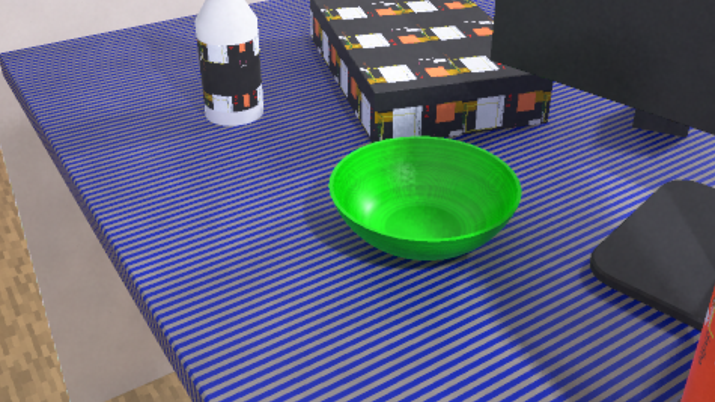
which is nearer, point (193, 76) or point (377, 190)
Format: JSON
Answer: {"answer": "point (377, 190)"}
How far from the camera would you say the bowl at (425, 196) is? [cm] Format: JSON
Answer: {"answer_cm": 64.7}
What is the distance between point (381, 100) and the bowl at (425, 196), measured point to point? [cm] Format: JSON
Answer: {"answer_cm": 10.8}
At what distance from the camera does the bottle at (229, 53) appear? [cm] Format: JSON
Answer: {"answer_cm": 72.0}
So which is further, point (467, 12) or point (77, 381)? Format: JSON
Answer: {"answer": "point (77, 381)"}
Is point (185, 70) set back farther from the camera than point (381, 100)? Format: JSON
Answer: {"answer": true}
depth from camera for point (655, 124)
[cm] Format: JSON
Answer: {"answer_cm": 74.6}
